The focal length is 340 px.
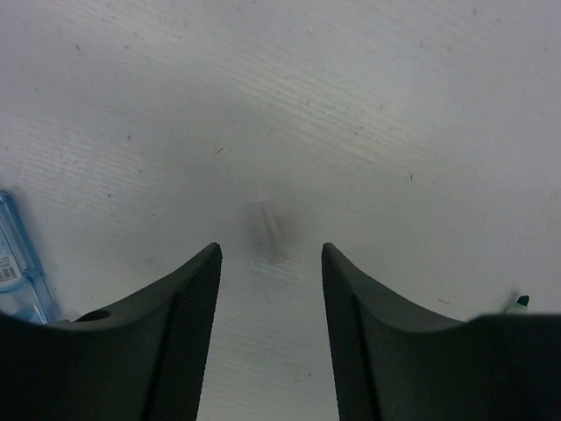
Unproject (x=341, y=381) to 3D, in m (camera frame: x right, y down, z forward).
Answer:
(0.016, 0.049, 0.098)

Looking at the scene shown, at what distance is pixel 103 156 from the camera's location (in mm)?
167

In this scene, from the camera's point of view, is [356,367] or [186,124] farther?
[186,124]

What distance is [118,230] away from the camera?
0.578 ft

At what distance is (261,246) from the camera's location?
0.610 ft

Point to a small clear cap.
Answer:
[270, 230]

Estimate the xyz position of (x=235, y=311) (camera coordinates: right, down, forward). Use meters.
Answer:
(-0.029, 0.056, 0.194)

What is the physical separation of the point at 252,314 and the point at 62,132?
0.135m

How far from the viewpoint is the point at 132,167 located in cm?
16.9

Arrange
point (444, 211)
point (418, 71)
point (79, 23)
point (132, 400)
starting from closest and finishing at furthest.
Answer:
point (132, 400) < point (79, 23) < point (418, 71) < point (444, 211)

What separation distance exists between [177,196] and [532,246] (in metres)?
0.208

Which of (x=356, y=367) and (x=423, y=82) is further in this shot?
(x=423, y=82)

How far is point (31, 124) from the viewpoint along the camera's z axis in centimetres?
16.0

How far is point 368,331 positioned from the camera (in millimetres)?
69

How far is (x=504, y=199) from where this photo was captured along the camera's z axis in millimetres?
194

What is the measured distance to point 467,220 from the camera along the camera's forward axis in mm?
195

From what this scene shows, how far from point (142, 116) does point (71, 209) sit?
0.060 m

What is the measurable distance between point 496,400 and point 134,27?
0.600ft
